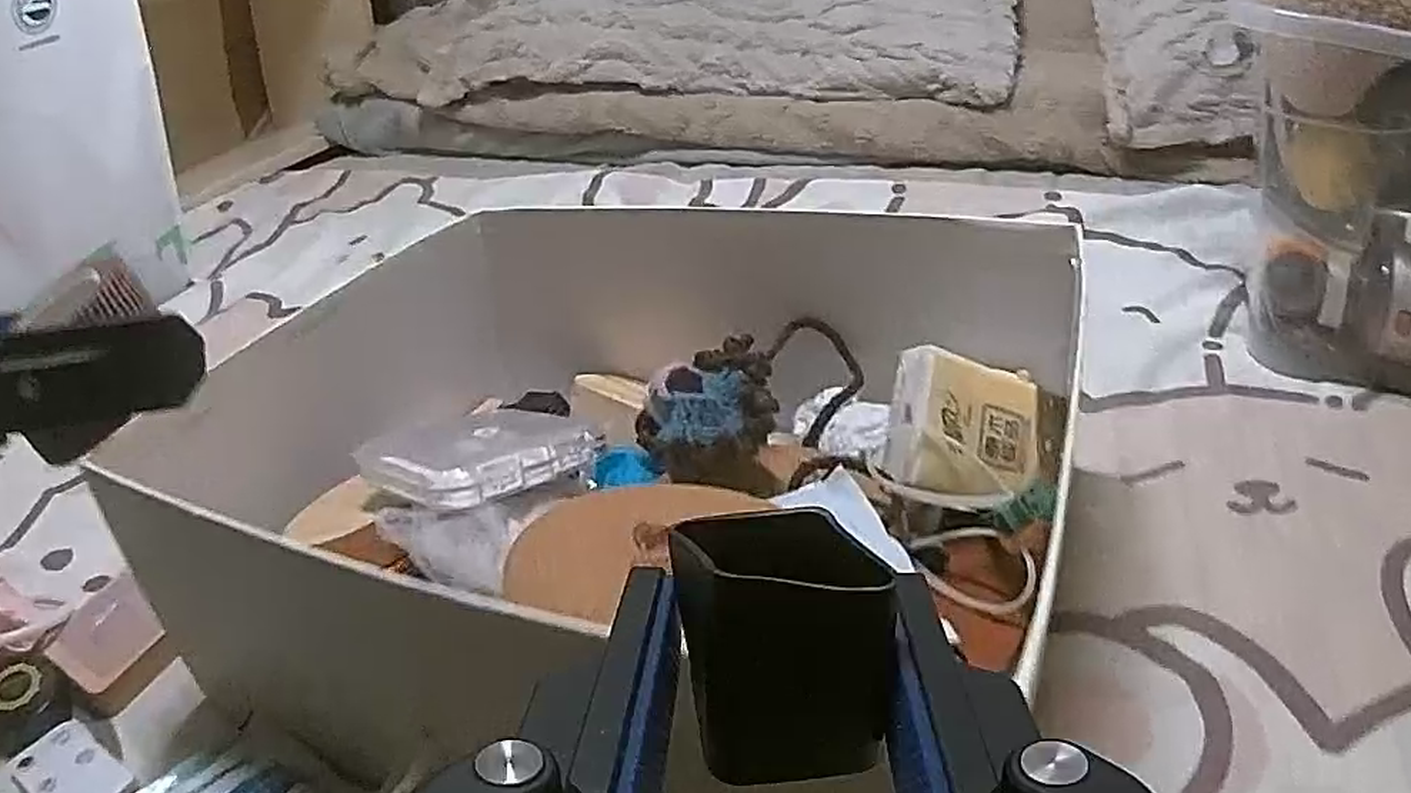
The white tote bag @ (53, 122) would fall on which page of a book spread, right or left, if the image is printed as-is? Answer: Left
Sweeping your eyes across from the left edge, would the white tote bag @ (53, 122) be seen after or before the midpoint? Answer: Before
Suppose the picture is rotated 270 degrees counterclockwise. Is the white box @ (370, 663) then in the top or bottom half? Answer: Top
